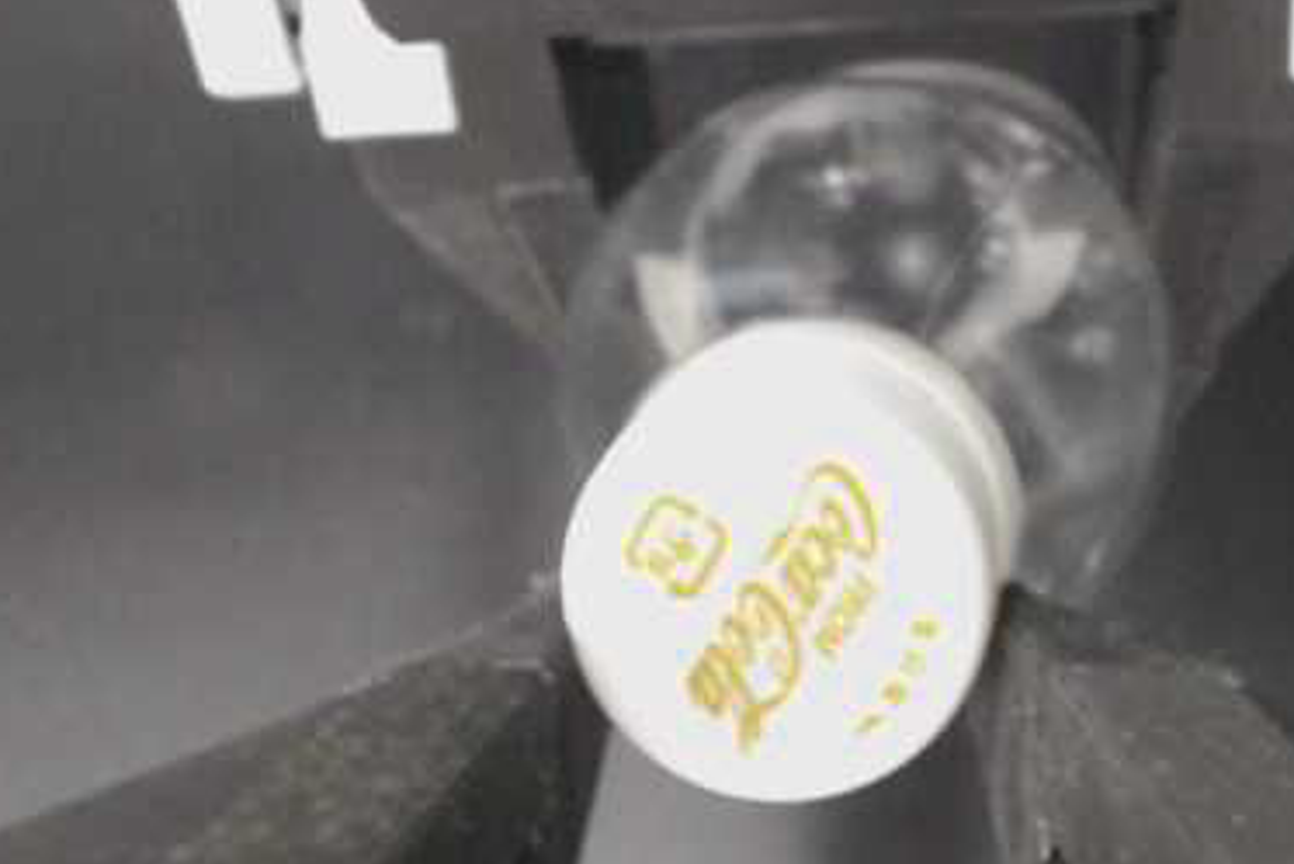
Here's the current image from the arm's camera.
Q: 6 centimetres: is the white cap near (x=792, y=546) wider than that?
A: No.
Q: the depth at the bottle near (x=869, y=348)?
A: The image puts the bottle near (x=869, y=348) at a depth of 15.4 centimetres.
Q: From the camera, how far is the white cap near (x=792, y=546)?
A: The white cap near (x=792, y=546) appears at a camera distance of 14.9 centimetres.
